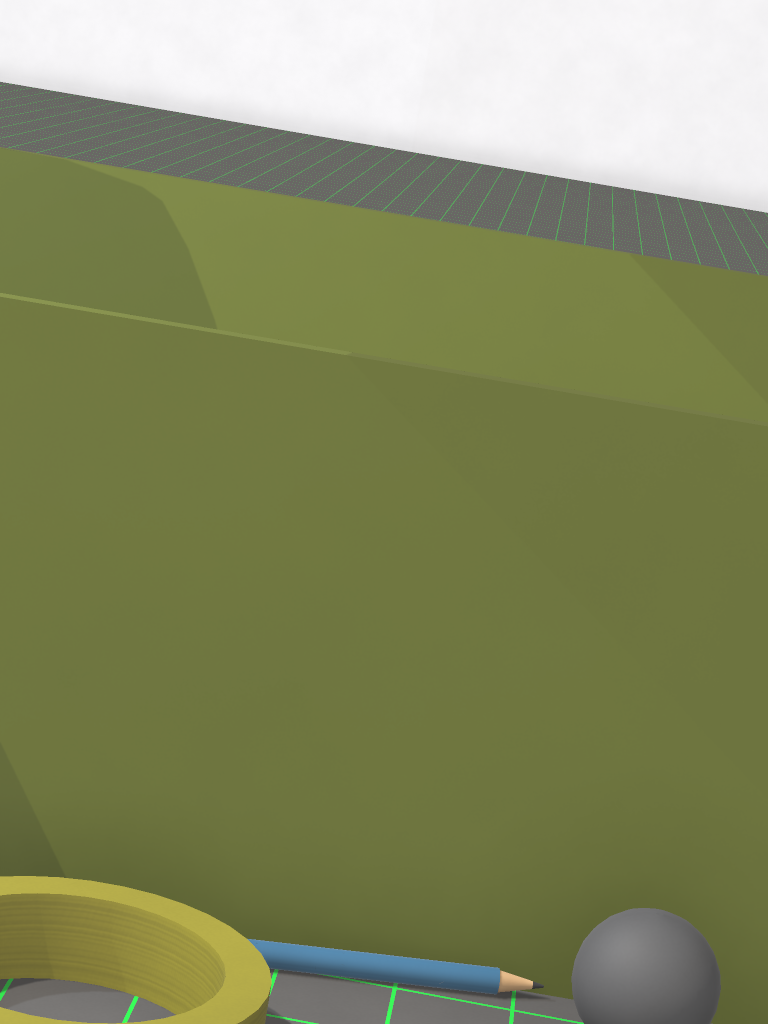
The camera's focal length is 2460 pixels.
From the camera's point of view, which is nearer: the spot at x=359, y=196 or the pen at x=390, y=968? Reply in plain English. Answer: The pen at x=390, y=968 is closer.
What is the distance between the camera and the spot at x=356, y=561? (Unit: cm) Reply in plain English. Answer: I'd estimate 66.9 centimeters.
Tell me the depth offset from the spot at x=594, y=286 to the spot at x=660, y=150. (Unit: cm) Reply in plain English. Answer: Something like 263.8 centimeters.
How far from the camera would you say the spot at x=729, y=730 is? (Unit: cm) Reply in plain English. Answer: Approximately 67.4 centimeters.
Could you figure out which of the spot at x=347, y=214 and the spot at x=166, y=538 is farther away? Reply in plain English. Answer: The spot at x=347, y=214, by depth.
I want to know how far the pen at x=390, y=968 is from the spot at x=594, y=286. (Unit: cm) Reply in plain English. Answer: The distance is about 43.5 centimeters.
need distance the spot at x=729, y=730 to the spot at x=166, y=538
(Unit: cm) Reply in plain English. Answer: roughly 16.3 centimeters
